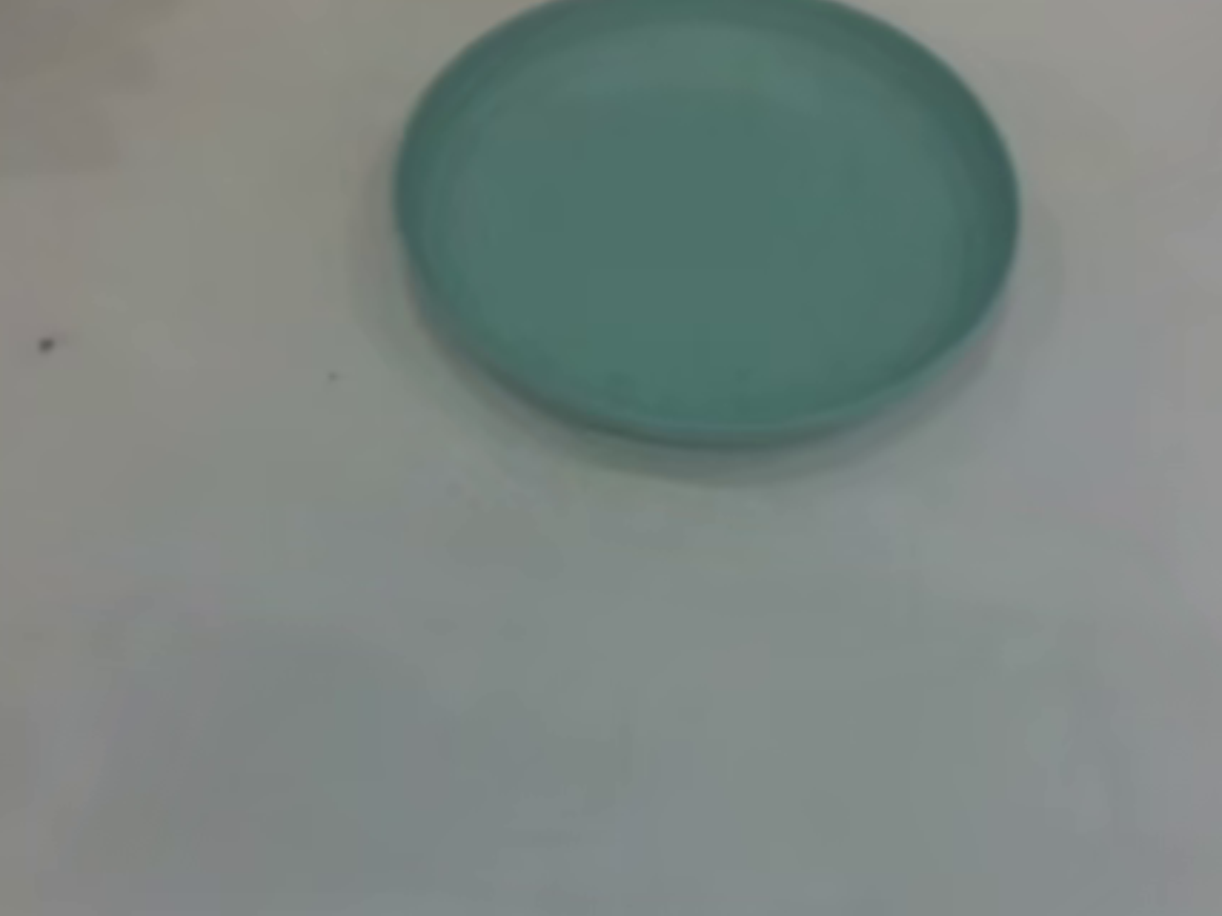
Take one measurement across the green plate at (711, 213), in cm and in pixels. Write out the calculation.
Actual size ≈ 20.2 cm
Edges: (399, 210), (1017, 210)
Apparent size = 1017 - 399 = 618 px
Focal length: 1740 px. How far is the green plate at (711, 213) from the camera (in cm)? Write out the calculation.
Depth = focal length · actual size / apparent size = 1740 · 20.2 / 618 = 56.9 cm
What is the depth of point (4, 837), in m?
0.473
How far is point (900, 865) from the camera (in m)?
0.469
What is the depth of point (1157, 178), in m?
0.598
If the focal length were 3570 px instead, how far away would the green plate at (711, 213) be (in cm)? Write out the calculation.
Depth = focal length · actual size / apparent size = 3570 · 20.2 / 618 = 116.7 cm
